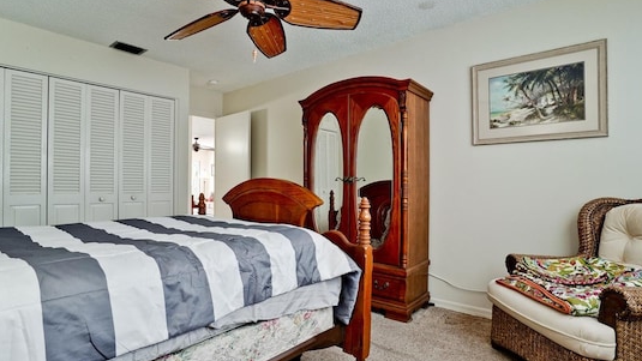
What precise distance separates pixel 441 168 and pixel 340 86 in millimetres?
1110

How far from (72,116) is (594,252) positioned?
430cm

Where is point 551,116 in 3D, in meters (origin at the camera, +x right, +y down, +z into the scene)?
(1.64, -0.45, 2.58)

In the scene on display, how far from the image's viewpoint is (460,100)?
300cm

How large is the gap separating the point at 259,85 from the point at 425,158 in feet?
8.37

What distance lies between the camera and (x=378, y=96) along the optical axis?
9.53ft

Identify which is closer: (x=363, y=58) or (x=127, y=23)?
(x=127, y=23)

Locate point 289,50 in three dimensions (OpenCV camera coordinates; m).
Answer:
(-0.31, -1.30, 3.63)

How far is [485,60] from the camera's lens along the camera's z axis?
2883 millimetres

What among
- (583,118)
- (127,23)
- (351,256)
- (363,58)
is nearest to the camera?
(351,256)

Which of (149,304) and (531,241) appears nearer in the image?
(149,304)

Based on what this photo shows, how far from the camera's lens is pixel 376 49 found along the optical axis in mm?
3544

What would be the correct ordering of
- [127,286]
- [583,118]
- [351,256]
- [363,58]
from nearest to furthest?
[127,286], [351,256], [583,118], [363,58]

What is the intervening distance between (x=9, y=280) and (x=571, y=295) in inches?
85.6

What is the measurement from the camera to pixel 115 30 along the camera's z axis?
317cm

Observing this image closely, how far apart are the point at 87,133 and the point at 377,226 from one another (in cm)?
289

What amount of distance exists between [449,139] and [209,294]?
8.00 ft

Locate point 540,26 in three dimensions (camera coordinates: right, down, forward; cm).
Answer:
(160, -112, 265)

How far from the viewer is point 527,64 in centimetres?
268

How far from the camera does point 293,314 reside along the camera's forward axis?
1.61 meters

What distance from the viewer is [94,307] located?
39.5 inches

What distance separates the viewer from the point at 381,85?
288 centimetres
